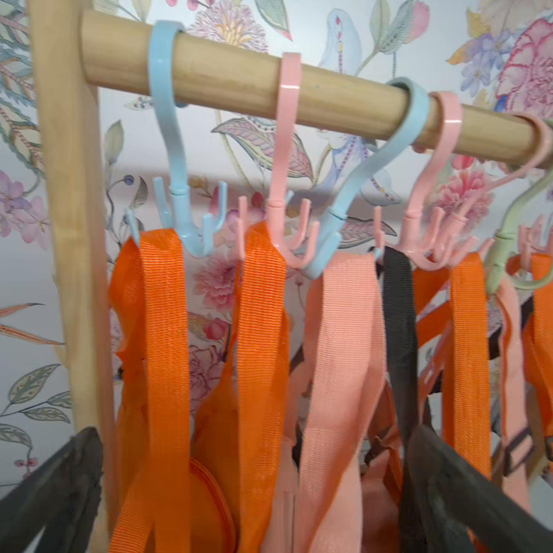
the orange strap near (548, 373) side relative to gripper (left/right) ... Right
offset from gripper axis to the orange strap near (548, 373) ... Right: 260 mm; down: 114 mm
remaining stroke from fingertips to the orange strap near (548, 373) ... 145 mm
